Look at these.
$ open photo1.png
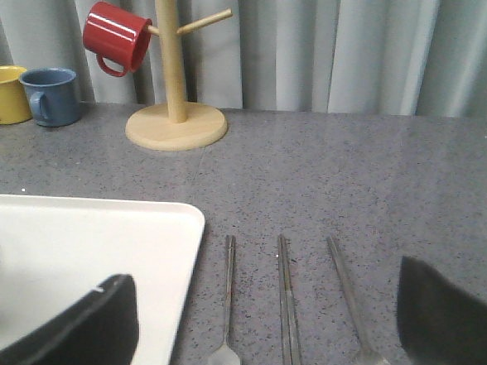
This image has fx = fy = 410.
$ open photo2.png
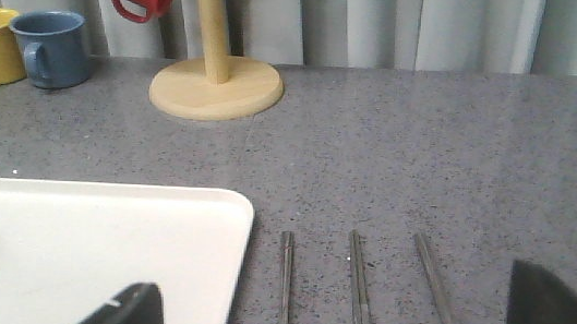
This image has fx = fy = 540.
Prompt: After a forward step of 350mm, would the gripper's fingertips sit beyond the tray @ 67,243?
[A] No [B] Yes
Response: B

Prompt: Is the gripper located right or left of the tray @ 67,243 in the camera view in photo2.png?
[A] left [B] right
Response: B

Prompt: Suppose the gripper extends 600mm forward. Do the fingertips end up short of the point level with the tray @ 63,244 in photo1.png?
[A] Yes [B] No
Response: B

